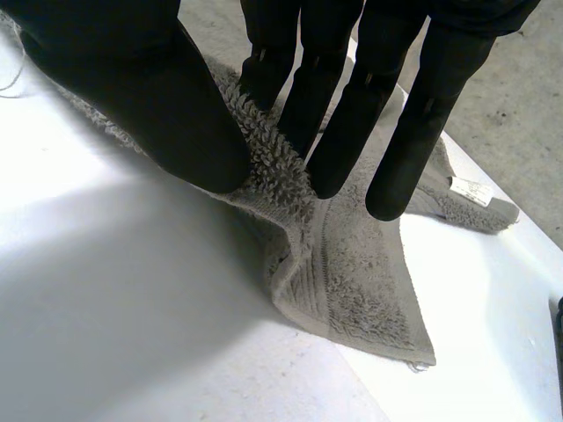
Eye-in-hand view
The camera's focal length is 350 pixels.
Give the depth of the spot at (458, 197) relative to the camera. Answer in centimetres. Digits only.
32.4
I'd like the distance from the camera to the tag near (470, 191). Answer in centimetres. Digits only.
34.0
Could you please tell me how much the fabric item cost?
I'm afraid the photo doesn't show what it cost, so I can't tell.
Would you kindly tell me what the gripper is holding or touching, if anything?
It appears to be touching a grey terry towel.
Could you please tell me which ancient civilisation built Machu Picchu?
The Inca
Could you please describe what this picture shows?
A black robotic hand or gripper with several fingers is over a crumpled grey cloth on a white surface, with a speckled grey floor visible beyond it.
